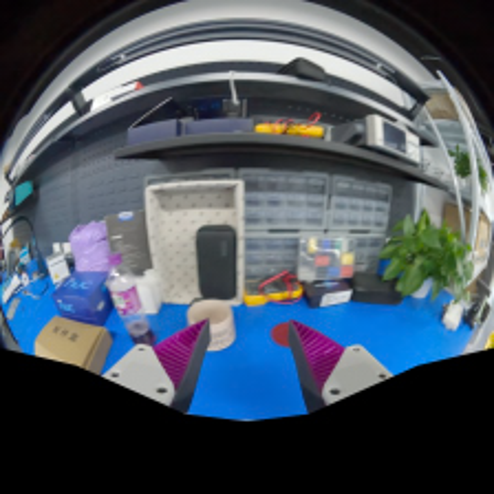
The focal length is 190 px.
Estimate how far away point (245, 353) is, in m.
0.38
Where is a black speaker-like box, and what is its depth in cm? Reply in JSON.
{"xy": [217, 261], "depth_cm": 50.1}
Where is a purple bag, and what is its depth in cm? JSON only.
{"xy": [93, 245], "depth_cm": 47.8}
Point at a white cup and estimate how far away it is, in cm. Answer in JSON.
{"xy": [219, 325], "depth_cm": 35.7}
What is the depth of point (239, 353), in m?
0.38
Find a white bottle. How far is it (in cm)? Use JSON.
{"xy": [148, 287], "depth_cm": 46.4}
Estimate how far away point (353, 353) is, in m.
0.09
